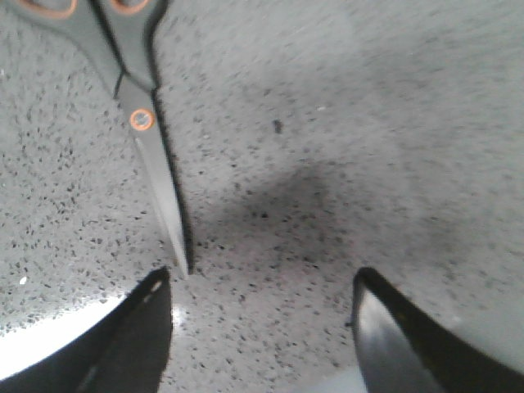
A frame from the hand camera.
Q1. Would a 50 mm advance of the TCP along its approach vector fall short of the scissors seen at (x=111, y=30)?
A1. yes

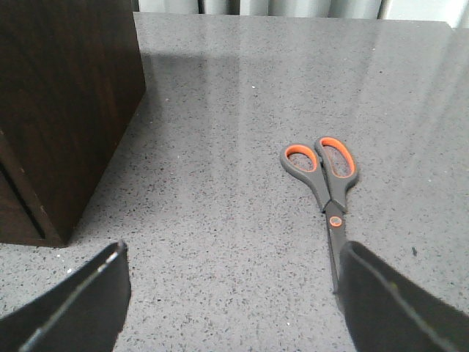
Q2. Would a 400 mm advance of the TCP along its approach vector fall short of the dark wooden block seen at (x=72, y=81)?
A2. no

